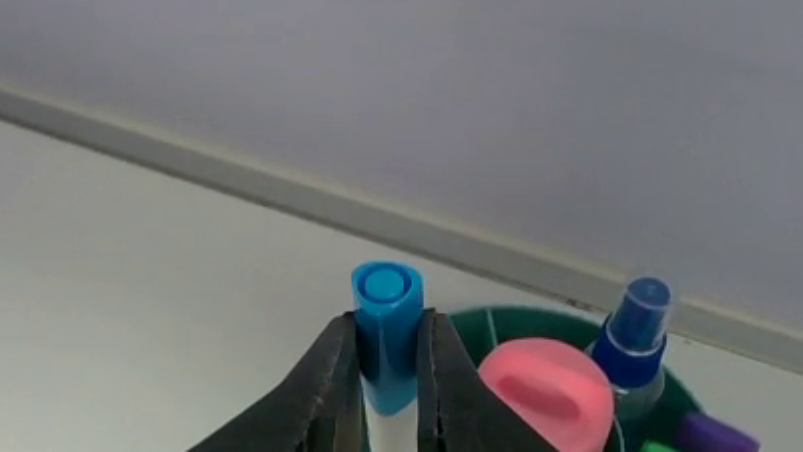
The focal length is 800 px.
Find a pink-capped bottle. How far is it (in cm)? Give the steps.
Location: (547, 396)
Edges: (504, 342), (607, 434)
Span in pixels = √((607 - 504)² + (434 - 342)²) = 138 px
Physical span ≈ 3.9 cm
Depth = focal length · physical span / span in pixels = 800 · 3.9 / 138 = 22.6 cm
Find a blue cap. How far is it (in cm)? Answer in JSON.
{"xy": [390, 338], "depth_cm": 13.7}
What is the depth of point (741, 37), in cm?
34.2
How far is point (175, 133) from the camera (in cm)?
55.5
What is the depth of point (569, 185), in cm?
44.1
